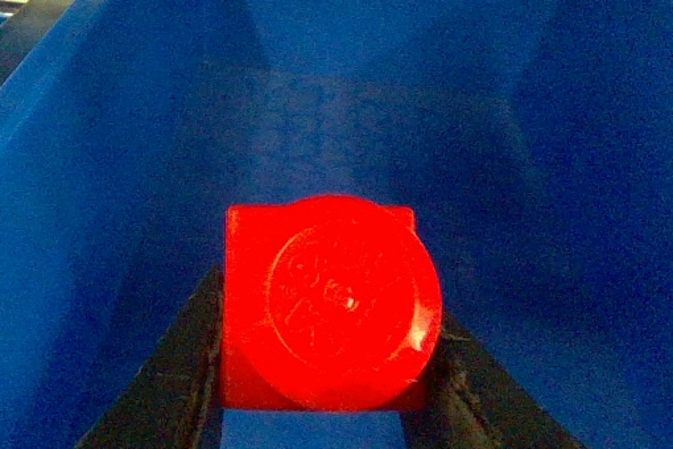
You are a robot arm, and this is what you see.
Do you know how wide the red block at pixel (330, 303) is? Close to 3.1 cm.
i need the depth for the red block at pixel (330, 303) Roughly 7.3 cm.
